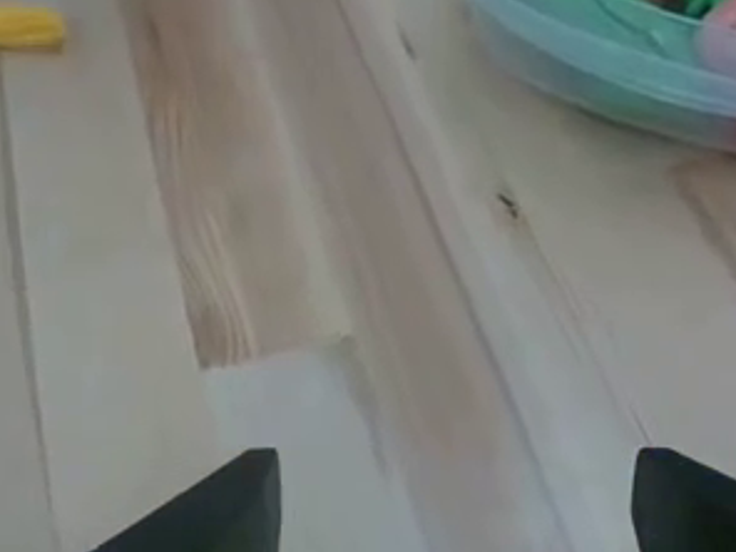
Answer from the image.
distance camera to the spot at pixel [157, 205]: 25 cm.
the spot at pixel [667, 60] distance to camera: 23 cm.
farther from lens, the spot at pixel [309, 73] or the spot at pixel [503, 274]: The spot at pixel [309, 73].
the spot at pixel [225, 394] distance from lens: 22 cm.
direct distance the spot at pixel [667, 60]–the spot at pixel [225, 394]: 15 cm.
